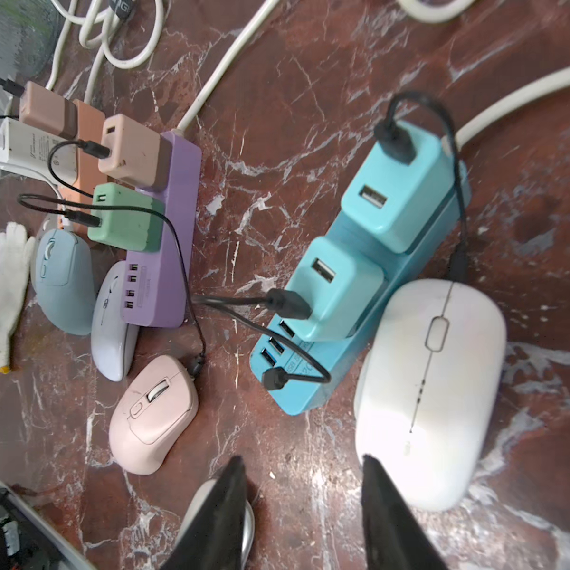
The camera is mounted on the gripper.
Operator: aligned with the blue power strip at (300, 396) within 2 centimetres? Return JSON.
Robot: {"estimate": false}
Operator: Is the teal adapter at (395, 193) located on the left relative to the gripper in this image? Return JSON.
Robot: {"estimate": false}
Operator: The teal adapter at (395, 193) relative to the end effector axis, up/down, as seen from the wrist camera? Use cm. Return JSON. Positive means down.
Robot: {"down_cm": -6.2}
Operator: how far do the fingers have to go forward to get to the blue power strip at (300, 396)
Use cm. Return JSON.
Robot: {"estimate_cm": 7.8}
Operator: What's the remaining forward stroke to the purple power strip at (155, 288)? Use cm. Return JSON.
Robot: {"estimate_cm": 17.5}
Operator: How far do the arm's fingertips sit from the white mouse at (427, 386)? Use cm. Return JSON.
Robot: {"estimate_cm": 8.0}
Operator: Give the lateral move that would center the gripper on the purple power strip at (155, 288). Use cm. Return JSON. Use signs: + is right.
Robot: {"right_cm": -12.3}
